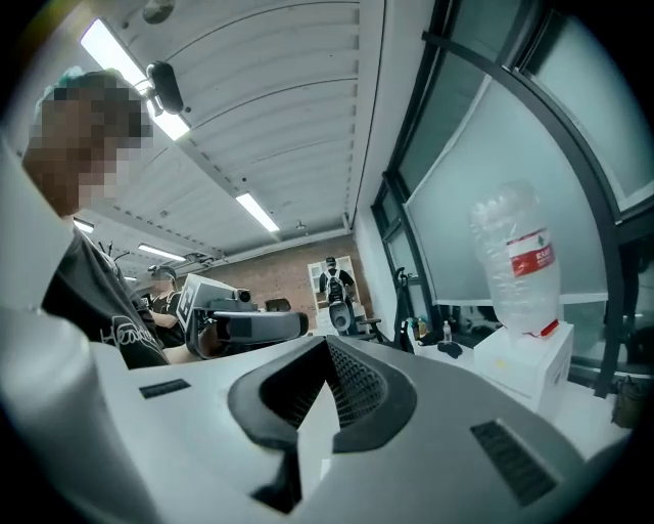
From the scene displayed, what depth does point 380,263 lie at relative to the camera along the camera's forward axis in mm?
2688

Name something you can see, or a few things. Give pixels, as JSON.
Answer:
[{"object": "dispenser", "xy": [526, 360]}]

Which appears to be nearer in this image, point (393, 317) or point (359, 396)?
point (359, 396)

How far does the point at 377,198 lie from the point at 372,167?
0.846 metres

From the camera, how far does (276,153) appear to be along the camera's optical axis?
1591mm

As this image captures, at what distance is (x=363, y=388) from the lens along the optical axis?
66 mm

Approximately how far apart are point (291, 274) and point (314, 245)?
924 mm

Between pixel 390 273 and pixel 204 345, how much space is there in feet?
9.137

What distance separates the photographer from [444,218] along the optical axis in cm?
119.1

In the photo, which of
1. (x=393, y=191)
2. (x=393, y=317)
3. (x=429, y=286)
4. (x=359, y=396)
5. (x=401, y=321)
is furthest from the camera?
(x=393, y=317)

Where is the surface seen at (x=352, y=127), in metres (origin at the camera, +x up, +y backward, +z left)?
(1.503, -1.460, -0.261)

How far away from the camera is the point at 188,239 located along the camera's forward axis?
260.7cm

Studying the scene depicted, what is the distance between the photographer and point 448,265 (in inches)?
50.15

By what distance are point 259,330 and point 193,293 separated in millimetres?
103

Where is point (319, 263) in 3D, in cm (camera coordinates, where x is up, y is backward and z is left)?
(-12.9, -358.9, 23.3)

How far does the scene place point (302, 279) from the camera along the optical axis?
3644mm

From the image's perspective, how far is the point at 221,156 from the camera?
1355 millimetres

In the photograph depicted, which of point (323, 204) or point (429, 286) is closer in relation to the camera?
point (429, 286)
